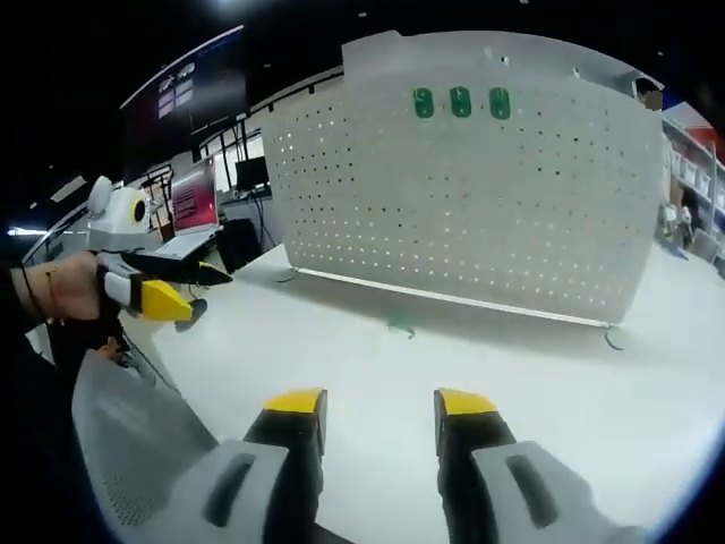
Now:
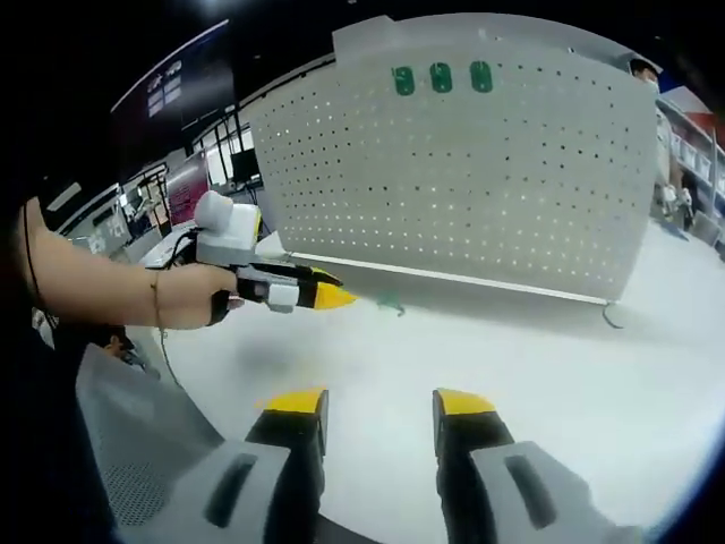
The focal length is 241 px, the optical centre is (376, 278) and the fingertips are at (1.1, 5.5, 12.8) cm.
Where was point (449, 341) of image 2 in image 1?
[452, 362]
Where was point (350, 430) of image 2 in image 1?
[349, 441]
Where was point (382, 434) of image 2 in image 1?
[382, 446]
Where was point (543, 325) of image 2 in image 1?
[545, 348]
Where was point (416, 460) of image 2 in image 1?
[416, 466]
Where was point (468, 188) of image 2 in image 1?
[477, 212]
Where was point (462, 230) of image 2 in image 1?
[470, 253]
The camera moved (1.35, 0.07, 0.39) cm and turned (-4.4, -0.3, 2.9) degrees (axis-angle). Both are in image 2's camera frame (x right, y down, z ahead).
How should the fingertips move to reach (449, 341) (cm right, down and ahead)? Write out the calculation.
Same point in image 1: (452, 362)
Lens distortion: small
With the camera's turn undone = (452, 362) rotated by (4.4, 0.3, -2.9) degrees = (455, 338)
Disparity in x = 455 - 449 = 6 px, too small to triangulate
Depth: about 28.7 cm
Right of the camera: about 9.1 cm
Down from the camera: about 8.0 cm
Offset = (right, down, depth) - fingertips = (9.1, 8.0, 28.7) - (1.1, 5.5, 12.8) = (8.0, 2.5, 15.9) cm
Is that point where the fingertips would close? no
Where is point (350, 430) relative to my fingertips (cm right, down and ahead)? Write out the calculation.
Same point in image 1: (349, 441)
Lens distortion: too large to triangulate
Depth: about 20.7 cm
Right of the camera: about -2.7 cm
Down from the camera: about 15.3 cm
Offset = (right, down, depth) - fingertips = (-2.7, 15.3, 20.7) - (1.1, 5.5, 12.8) = (-3.8, 9.8, 7.9) cm
Is that point where the fingertips would close? no
